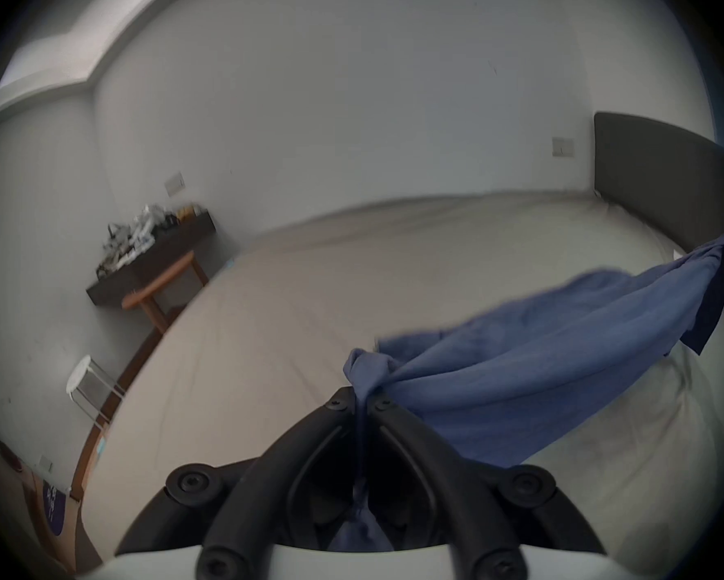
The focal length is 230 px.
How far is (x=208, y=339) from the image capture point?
0.513m

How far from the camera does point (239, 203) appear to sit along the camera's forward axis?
1093mm

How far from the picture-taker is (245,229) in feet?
3.878

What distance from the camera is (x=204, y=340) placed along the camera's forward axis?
512 millimetres

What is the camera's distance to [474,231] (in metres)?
0.668

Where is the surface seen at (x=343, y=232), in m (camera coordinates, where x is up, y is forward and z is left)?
(0.220, 0.871, 0.073)

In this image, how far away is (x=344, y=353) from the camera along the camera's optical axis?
1.310ft

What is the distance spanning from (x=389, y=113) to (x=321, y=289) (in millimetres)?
830

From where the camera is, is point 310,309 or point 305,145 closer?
point 310,309

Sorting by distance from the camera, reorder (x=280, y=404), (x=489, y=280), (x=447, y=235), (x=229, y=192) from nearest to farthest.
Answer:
(x=280, y=404) < (x=489, y=280) < (x=447, y=235) < (x=229, y=192)

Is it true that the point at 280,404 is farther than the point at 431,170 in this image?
No

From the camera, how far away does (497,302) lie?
0.410 meters

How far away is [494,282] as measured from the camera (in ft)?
1.504

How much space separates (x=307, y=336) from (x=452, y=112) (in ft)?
3.503

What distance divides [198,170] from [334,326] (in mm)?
1241

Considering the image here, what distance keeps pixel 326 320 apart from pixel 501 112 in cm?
117.1

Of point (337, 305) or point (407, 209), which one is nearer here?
point (337, 305)

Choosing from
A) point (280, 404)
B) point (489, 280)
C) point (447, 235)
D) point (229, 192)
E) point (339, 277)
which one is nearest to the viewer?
point (280, 404)

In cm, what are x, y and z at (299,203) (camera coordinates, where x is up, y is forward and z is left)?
(43.4, 108.9, 31.5)

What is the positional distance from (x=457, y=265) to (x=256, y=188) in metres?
1.034

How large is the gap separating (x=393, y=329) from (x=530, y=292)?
0.303 meters

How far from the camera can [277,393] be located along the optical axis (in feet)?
1.153

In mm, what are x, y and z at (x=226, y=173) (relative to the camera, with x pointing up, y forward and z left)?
(615, 992, 713)
